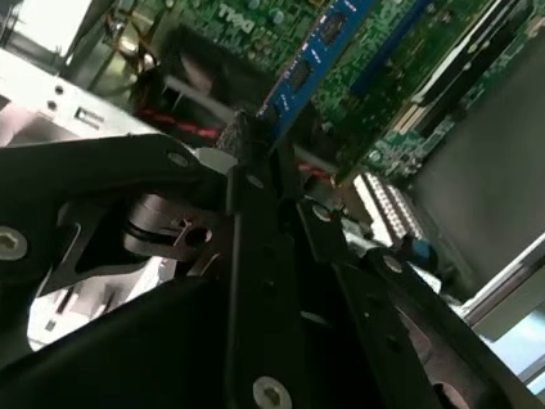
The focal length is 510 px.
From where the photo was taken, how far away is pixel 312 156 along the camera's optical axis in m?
0.232

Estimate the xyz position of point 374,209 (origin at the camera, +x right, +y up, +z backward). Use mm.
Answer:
(66, -3, -340)

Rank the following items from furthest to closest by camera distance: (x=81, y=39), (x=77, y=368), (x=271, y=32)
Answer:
(x=271, y=32) → (x=81, y=39) → (x=77, y=368)

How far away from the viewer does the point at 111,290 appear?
17.75 inches

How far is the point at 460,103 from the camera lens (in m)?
0.381

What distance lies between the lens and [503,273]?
0.270m

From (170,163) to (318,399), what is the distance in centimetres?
5.9

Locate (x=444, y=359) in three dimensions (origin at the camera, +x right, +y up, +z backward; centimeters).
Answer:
(3.5, -3.1, -10.8)

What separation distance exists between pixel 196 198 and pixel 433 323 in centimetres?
5.8

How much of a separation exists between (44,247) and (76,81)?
0.513ft

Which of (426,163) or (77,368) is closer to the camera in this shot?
(77,368)

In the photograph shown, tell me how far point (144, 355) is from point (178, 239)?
44 mm

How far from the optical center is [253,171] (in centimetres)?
13.3

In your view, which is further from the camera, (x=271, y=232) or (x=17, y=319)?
(x=271, y=232)

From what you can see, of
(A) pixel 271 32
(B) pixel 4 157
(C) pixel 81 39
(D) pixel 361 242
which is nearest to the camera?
(B) pixel 4 157

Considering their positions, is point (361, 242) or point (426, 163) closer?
point (361, 242)

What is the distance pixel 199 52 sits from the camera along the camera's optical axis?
27.4 centimetres

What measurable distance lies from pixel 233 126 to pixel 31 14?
10.1 centimetres

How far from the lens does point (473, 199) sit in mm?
345

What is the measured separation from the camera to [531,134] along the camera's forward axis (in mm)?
326

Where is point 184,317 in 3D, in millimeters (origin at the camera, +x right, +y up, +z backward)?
(-14, -18, -81)

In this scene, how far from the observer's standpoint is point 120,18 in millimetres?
274

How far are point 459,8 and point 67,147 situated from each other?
0.267 m
